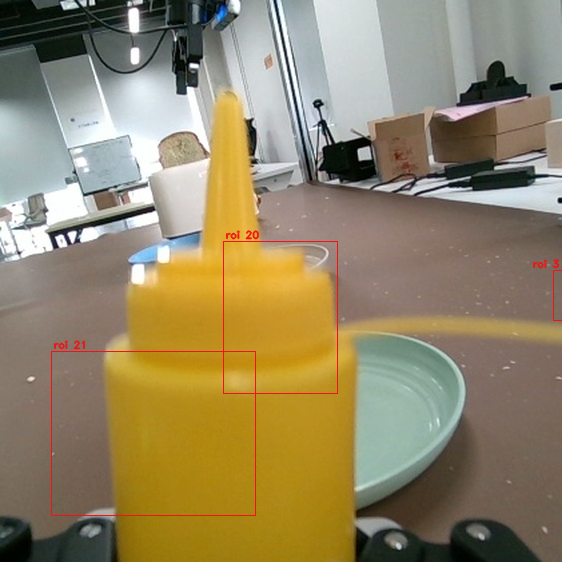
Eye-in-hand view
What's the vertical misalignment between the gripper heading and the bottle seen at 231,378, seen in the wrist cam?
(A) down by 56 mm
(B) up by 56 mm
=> B
